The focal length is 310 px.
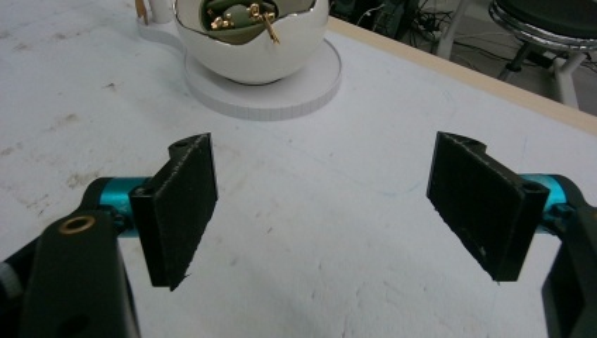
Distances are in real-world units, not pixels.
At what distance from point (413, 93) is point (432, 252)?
185 mm

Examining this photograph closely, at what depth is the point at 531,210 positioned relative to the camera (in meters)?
0.072

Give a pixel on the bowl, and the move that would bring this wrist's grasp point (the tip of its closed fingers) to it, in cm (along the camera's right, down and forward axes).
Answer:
[251, 42], offset (-4.4, -10.1, 11.8)

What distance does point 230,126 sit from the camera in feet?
0.899

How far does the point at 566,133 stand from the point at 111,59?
18.84 inches

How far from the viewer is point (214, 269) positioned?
0.629ft

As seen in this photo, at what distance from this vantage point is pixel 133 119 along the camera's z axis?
27.1cm

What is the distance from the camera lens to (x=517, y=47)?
5.909 ft

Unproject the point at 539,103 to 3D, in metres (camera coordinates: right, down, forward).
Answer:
(0.294, -0.079, 0.369)

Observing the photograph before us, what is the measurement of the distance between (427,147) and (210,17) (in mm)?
215

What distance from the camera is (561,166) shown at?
27.5 centimetres

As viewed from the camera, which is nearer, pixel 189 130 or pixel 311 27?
pixel 311 27

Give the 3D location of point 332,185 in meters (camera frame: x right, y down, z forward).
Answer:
(0.027, 0.013, 0.241)

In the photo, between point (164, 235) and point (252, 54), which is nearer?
point (164, 235)

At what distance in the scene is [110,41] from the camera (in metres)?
0.347

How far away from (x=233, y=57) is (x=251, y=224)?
133 millimetres

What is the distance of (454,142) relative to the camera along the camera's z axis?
0.098 meters

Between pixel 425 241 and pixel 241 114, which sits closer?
pixel 425 241
